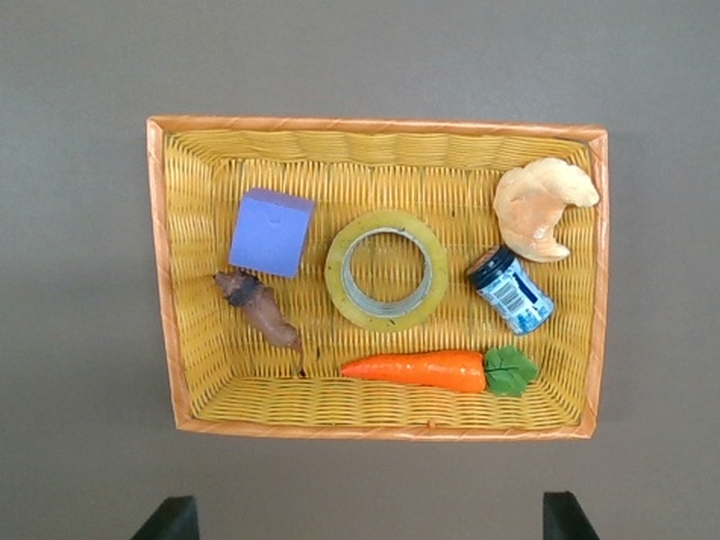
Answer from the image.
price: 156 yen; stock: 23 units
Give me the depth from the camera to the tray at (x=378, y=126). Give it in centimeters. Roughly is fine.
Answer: 50
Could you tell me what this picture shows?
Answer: A rectangular wicker basket on a grey surface holds an assortment of objects, including a carrot, a roll of tape, a croissant-shaped item, a purple-blue block, a small blue can-like container and a brown toy animal.
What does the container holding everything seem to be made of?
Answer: Woven wicker
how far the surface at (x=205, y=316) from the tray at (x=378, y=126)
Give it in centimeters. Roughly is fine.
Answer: 24
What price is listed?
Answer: 156 yen
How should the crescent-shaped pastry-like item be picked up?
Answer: Gently, without squeezing it
